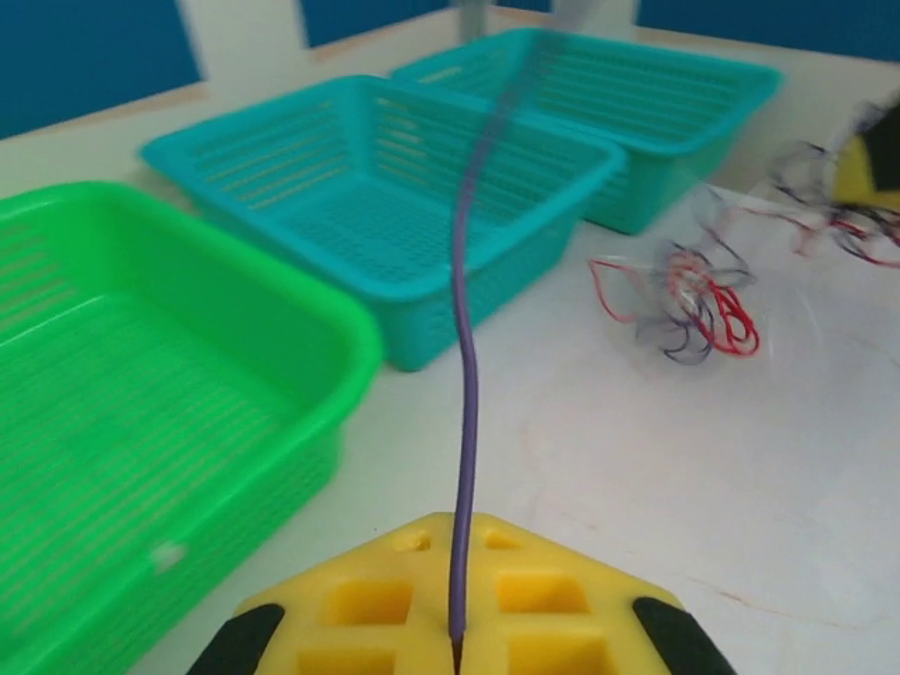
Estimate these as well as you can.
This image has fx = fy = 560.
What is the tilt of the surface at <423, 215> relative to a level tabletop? 1°
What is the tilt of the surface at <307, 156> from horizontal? 78°
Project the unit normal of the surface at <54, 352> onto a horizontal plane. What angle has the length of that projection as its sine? 0°
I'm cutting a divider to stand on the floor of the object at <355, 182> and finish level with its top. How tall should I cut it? 10.1 cm
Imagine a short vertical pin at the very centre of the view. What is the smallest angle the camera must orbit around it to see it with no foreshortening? 42°
